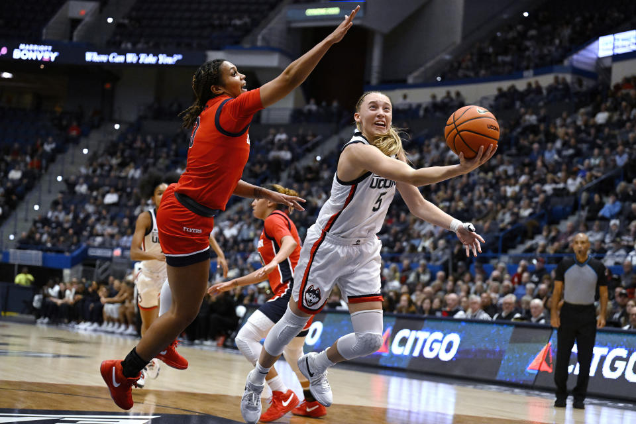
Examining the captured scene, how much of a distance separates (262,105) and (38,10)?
32857 mm

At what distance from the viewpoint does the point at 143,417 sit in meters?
5.00

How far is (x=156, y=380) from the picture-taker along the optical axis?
779 cm

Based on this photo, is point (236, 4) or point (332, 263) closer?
point (332, 263)

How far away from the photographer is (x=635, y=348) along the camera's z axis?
919 centimetres

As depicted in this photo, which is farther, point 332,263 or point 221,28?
point 221,28

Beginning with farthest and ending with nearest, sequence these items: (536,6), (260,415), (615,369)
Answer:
(536,6) > (615,369) > (260,415)

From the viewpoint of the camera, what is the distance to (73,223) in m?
26.9

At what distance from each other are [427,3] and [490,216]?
16579 mm

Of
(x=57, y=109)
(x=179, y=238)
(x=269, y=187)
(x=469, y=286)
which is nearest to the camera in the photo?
(x=179, y=238)

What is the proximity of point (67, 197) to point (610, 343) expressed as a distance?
2367 cm

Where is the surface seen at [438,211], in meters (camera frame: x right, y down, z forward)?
(0.83, -0.01, 5.10)

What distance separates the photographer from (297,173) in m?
25.0

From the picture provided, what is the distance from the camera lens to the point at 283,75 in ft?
13.5

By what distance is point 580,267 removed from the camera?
866 centimetres

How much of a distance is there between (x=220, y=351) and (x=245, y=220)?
965 centimetres

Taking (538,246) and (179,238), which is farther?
(538,246)

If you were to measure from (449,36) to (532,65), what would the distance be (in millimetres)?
5752

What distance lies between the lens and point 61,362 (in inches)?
345

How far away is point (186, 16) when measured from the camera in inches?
1288

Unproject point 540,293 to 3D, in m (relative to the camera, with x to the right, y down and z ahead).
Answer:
(3.68, 1.34, 12.14)

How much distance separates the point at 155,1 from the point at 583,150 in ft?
73.8

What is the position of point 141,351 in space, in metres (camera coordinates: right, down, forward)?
(-1.09, 0.86, 4.53)
